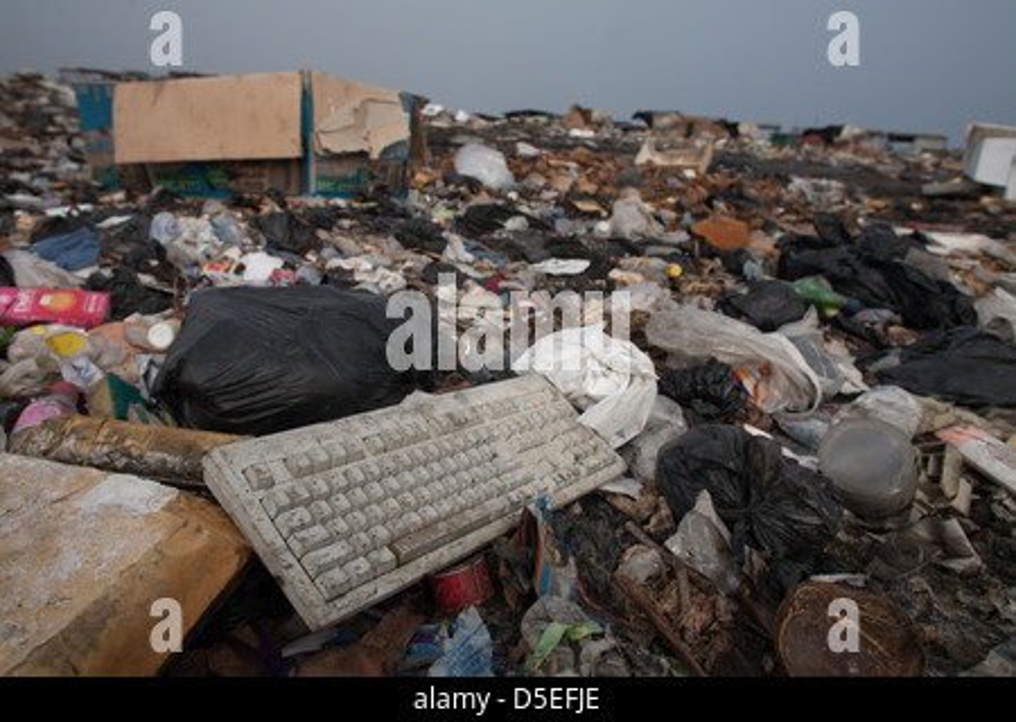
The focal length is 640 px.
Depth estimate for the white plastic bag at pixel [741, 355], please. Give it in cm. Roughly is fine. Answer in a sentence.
Looking through the camera, the white plastic bag at pixel [741, 355] is about 113 cm away.
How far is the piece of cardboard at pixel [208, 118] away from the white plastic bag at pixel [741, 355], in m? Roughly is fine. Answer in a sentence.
The estimated distance from the white plastic bag at pixel [741, 355] to the piece of cardboard at pixel [208, 118] is 1.79 m.
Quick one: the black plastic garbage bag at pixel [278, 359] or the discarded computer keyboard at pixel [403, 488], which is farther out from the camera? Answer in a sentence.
Of the two, the discarded computer keyboard at pixel [403, 488] and the black plastic garbage bag at pixel [278, 359], the farther is the black plastic garbage bag.
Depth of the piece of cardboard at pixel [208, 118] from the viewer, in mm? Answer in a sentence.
The camera is separated from the piece of cardboard at pixel [208, 118] by 2009 mm.
